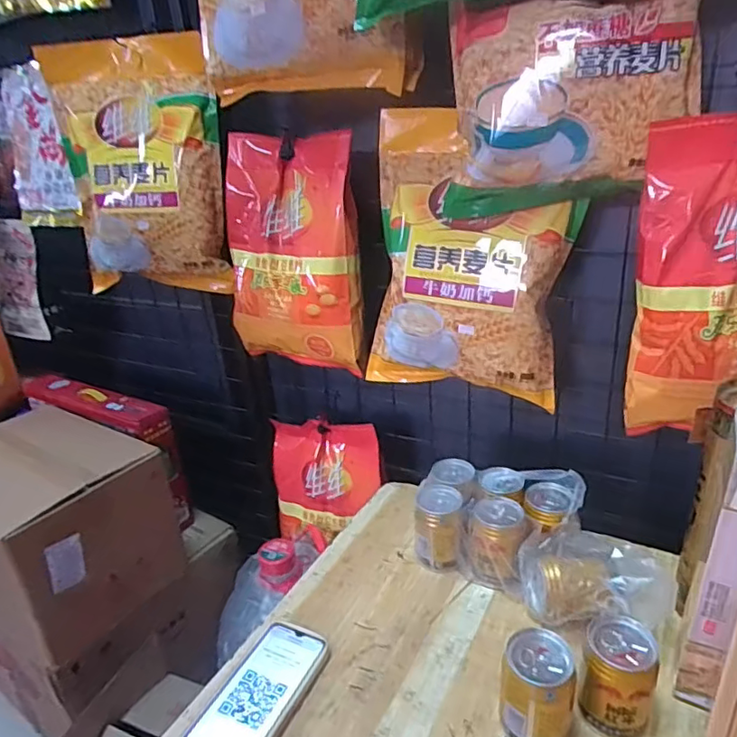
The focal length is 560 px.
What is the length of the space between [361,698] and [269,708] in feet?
0.30

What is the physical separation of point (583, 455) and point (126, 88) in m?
0.90

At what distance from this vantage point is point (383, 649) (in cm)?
61.7

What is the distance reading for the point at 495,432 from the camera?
896 mm

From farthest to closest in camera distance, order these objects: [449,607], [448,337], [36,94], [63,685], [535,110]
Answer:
1. [36,94]
2. [63,685]
3. [448,337]
4. [449,607]
5. [535,110]

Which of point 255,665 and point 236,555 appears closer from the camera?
point 255,665

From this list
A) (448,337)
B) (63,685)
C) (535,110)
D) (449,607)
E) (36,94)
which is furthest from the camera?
(36,94)

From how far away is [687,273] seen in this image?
0.60 m

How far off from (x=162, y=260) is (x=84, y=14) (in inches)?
16.25

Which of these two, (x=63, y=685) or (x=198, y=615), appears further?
(x=198, y=615)

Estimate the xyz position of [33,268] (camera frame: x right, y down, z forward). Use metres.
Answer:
(-0.736, -0.220, 1.234)

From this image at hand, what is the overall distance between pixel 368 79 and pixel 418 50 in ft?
0.23

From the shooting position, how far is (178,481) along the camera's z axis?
44.43 inches

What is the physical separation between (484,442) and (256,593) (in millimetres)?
458

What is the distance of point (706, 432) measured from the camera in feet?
1.87

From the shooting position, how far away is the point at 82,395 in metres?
1.13

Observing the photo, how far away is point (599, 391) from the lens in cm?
83.7

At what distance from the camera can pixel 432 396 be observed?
924 mm

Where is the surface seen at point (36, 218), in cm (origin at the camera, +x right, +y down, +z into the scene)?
(-65.6, -29.7, 110.9)

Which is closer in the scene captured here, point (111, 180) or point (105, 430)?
point (111, 180)

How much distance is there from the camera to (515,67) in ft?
1.92

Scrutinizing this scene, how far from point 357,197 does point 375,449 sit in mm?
420

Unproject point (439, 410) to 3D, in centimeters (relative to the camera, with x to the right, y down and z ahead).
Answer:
(11.8, 7.0, 93.4)
